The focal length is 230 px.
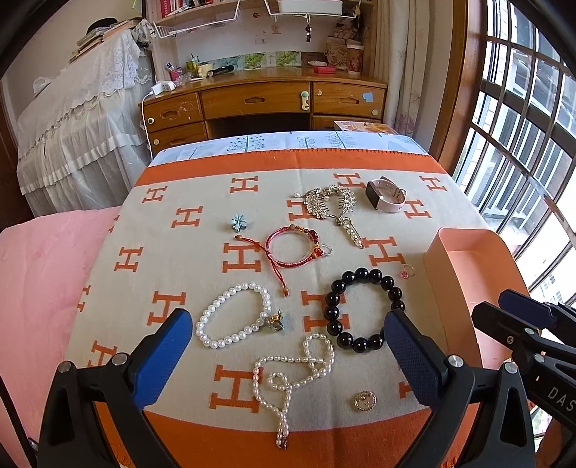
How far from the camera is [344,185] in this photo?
35.8 centimetres

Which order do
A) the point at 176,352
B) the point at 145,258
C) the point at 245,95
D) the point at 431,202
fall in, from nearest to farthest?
1. the point at 176,352
2. the point at 145,258
3. the point at 431,202
4. the point at 245,95

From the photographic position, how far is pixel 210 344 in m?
0.195

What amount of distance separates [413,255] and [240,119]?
3.297 feet

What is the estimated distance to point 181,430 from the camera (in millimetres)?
134

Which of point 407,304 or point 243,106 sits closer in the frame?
point 407,304

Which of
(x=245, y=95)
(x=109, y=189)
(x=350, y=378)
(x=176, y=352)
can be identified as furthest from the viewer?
(x=109, y=189)

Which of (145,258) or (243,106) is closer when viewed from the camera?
(145,258)

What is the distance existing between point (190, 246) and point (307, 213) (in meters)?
0.165

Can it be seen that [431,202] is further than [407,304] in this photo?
Yes

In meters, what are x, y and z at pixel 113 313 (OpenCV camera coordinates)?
(-0.220, 0.097, 0.213)

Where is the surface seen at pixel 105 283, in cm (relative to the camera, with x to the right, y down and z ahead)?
(-25.7, 6.6, 24.2)

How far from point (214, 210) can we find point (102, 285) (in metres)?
0.205

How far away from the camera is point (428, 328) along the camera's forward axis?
19.6 centimetres

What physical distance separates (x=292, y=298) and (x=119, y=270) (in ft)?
0.800

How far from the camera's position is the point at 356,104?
2.897ft

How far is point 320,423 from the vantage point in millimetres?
145

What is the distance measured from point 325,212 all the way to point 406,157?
0.273 meters

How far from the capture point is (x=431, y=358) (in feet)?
0.205

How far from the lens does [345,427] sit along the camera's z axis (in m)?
0.139

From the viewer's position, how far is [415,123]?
86.6cm

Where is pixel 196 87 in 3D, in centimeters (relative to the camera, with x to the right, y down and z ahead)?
(-41.9, -68.6, 84.5)

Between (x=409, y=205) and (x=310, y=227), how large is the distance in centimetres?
17.0
